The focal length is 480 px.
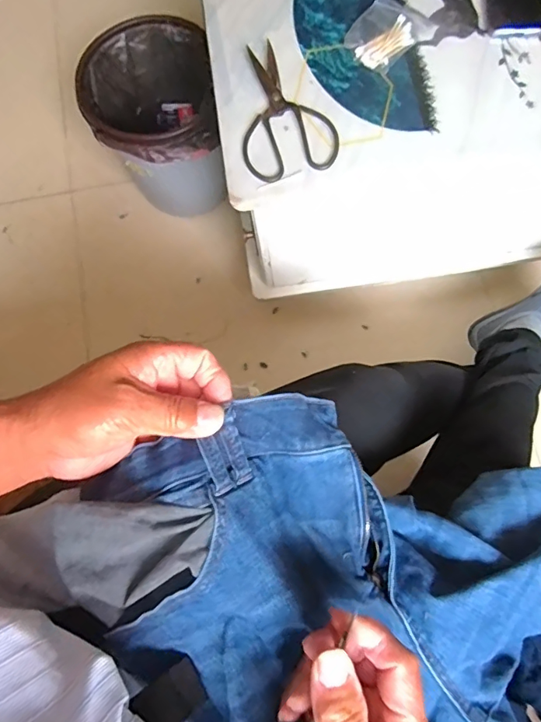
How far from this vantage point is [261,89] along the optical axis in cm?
61.1

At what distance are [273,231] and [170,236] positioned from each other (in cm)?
39.0

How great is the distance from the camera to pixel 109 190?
1.035 meters

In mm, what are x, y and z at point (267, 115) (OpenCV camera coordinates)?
(-2, -310, 606)

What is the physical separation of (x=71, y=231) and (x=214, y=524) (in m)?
0.892

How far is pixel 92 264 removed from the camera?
102.8cm

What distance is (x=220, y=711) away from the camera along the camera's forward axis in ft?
1.101

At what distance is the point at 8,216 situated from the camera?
1.053 m

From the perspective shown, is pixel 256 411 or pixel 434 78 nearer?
pixel 256 411

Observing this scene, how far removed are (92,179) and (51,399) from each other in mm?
969

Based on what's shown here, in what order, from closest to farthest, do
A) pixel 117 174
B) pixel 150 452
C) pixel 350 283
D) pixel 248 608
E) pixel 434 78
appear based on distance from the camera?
pixel 248 608
pixel 150 452
pixel 434 78
pixel 350 283
pixel 117 174

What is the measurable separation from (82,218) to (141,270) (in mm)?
164

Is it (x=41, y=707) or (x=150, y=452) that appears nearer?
(x=41, y=707)

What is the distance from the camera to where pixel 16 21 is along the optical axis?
1.228 metres

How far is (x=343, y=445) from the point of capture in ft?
1.195

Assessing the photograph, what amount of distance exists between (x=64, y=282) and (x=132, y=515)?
0.830m

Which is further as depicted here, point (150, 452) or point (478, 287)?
point (478, 287)

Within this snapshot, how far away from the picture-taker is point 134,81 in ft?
2.935

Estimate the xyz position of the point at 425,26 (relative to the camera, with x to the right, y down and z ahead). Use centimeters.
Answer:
(20.7, -44.5, 62.8)

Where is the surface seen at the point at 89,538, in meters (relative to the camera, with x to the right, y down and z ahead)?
(-0.117, 0.115, 0.314)

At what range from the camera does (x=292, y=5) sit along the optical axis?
65.1cm

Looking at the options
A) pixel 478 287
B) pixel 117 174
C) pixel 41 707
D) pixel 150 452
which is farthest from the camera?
pixel 117 174

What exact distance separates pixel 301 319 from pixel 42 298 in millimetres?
538
